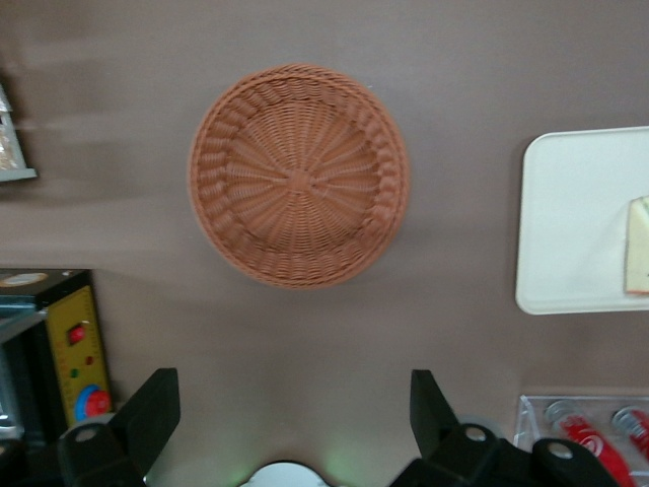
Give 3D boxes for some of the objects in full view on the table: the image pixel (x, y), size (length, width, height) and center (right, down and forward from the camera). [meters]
round wicker basket: [299, 174], [0.284, 0.281, 0.058], [-0.034, -0.084, 0.546] m

